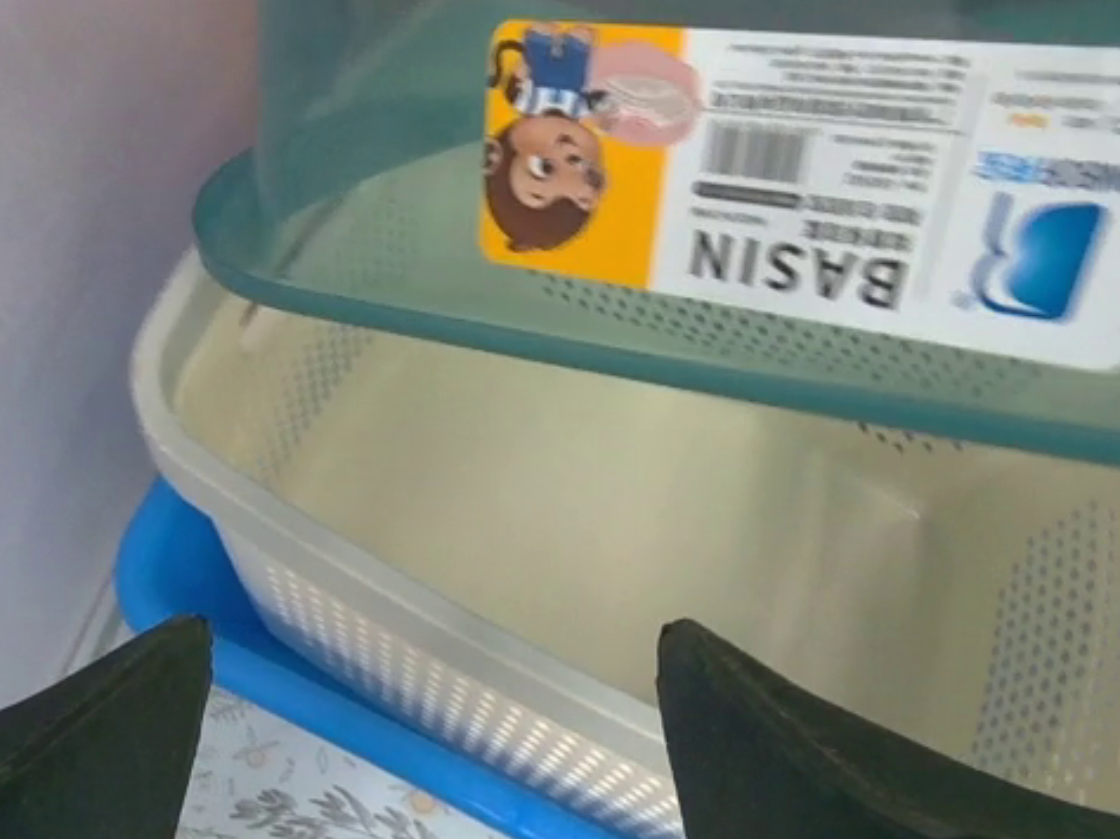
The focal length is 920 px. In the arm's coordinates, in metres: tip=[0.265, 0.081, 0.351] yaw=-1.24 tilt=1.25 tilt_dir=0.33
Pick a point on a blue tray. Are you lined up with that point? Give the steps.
Blue tray: at (176, 570)
Spot straight below the gripper: (432, 775)
Gap right in the picture ≈ -0.110 m
Gap up in the picture ≈ 0.084 m
Picture right, in the arm's axes = (cos(yaw), sin(yaw)) = (cos(-1.24), sin(-1.24)) = (0.325, -0.946)
Picture up, in the arm's axes = (-sin(yaw), cos(yaw)) = (0.946, 0.325)
Move = gap right × picture right + gap up × picture up = -0.110 × (0.325, -0.946) + 0.084 × (0.946, 0.325) = (0.044, 0.131) m
Target = tip + move = (0.265, 0.081) + (0.044, 0.131) = (0.309, 0.212) m
Length of the move = √(0.044² + 0.131²) = 0.138 m
Lined up (within 0.02 m)? 0.138 ≥ 0.02, so no
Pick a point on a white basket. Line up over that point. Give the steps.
White basket: at (476, 530)
Spot straight below the gripper: (432, 775)
Gap right in the picture ≈ 0.021 m
Gap up in the picture ≈ 0.137 m
Picture right, in the arm's axes = (cos(yaw), sin(yaw)) = (cos(-1.24), sin(-1.24)) = (0.325, -0.946)
Picture up, in the arm's axes = (-sin(yaw), cos(yaw)) = (0.946, 0.325)
Move = gap right × picture right + gap up × picture up = 0.021 × (0.325, -0.946) + 0.137 × (0.946, 0.325) = (0.136, 0.025) m
Target = tip + move = (0.265, 0.081) + (0.136, 0.025) = (0.401, 0.106) m
Length of the move = √(0.136² + 0.025²) = 0.138 m
Lined up already (within 0.02 m)? 0.138 ≥ 0.02, so no
